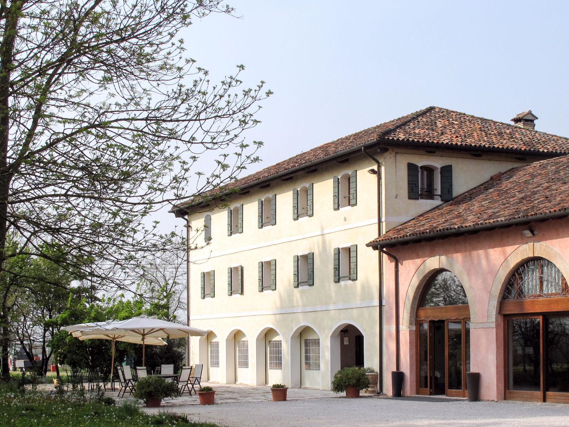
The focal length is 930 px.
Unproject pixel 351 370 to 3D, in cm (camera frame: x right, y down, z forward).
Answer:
(191, 448, 2625)

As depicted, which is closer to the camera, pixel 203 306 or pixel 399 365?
pixel 399 365

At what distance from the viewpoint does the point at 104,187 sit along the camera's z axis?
8731 millimetres

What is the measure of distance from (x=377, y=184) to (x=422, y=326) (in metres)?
4.94

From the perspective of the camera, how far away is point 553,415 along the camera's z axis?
60.9ft

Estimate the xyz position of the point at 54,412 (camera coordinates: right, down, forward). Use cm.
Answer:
(-450, 389, 1809)

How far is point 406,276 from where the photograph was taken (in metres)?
27.0

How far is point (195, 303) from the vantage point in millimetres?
42740

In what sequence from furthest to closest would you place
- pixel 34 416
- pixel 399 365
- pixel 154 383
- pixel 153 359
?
pixel 153 359 → pixel 399 365 → pixel 154 383 → pixel 34 416

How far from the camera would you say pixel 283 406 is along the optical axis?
75.0ft

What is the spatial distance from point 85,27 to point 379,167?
20602mm

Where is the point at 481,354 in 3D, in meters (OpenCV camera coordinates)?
(5.16, 3.68, 24.02)

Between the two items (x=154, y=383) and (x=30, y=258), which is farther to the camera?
(x=154, y=383)

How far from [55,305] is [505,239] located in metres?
14.1

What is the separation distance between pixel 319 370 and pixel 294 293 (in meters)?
3.10

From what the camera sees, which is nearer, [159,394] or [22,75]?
[22,75]

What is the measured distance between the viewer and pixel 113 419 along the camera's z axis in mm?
16827

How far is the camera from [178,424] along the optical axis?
16055mm

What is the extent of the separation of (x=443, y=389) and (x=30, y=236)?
61.9 ft

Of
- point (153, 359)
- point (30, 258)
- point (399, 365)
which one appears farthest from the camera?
point (153, 359)

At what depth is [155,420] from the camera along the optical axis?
1639 centimetres

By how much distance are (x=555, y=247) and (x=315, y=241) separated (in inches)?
482

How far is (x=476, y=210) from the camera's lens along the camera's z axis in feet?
82.8
